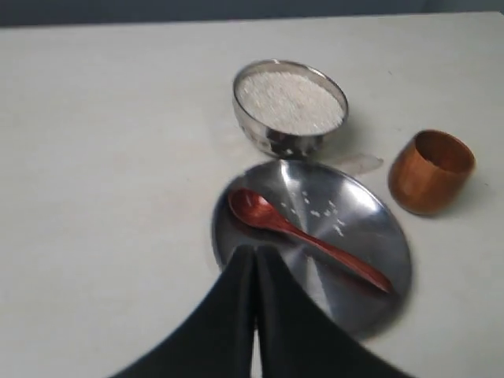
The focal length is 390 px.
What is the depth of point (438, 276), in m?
0.407
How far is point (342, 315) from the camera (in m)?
0.357
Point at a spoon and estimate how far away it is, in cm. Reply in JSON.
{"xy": [250, 208], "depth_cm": 41.0}
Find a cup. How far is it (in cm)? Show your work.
Location: (429, 172)
Opposite edges: (405, 209), (453, 136)
Apparent size = √((453 − 405)² + (209 − 136)²) = 87 px
Actual size ≈ 9.8 cm
Depth = focal length × actual size ÷ apparent size = 390 × 9.8 ÷ 87 = 43.9 cm
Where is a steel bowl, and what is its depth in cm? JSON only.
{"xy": [280, 145], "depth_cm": 43.1}
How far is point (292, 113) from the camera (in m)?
0.459
